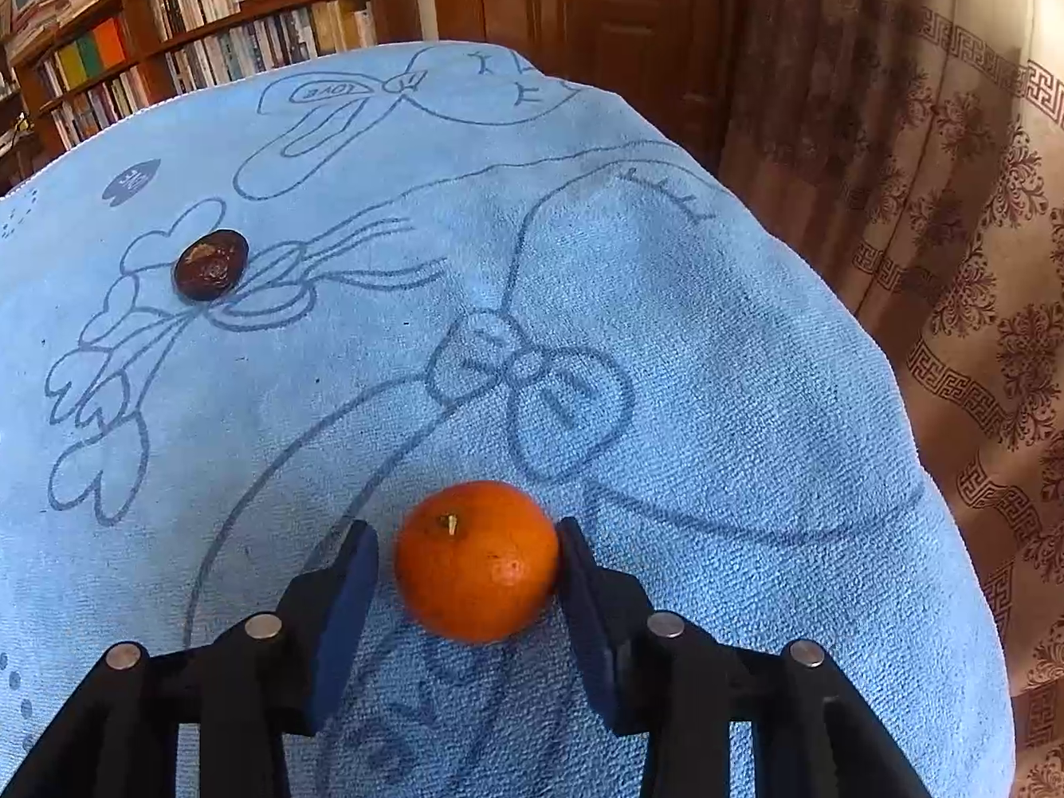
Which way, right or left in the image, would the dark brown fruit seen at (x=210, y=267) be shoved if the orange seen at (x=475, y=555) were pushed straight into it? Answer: left
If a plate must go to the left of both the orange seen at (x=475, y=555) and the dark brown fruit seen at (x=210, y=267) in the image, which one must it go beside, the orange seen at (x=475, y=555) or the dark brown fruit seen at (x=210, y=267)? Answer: the dark brown fruit
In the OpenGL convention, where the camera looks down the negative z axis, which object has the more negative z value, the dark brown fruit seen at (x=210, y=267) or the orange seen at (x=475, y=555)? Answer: the dark brown fruit
